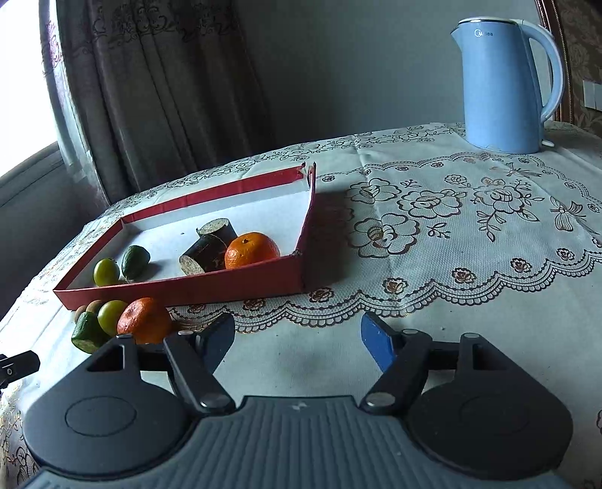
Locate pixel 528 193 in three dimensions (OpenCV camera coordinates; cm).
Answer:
(25.0, -6.1, 22.4)

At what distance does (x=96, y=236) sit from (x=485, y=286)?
2.131ft

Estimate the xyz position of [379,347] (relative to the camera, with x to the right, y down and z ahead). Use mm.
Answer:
(33, 40, 106)

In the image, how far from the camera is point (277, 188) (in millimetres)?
349

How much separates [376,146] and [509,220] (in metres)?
0.305

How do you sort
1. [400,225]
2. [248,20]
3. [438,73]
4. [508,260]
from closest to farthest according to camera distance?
[508,260] → [400,225] → [438,73] → [248,20]

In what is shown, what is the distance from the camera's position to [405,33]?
738 mm

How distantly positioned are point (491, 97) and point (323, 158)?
1.022ft

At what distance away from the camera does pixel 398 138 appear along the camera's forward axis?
0.481 metres

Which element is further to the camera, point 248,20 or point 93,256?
point 248,20

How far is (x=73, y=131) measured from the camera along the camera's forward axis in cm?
59.1

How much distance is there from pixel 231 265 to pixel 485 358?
0.579 feet

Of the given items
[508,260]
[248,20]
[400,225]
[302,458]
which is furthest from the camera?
[248,20]

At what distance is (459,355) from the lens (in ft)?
0.236

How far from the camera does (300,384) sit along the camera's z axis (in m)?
0.141

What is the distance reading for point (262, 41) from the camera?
1.007m

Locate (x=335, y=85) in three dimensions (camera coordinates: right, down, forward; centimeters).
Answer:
(15.4, -66.8, 99.9)

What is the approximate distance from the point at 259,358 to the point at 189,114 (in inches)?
38.50

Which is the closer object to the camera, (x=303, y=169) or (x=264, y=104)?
(x=303, y=169)

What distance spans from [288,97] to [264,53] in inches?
9.69

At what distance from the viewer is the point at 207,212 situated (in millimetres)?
370

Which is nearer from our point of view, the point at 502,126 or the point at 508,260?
the point at 508,260

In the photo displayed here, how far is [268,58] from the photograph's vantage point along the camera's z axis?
1048 mm
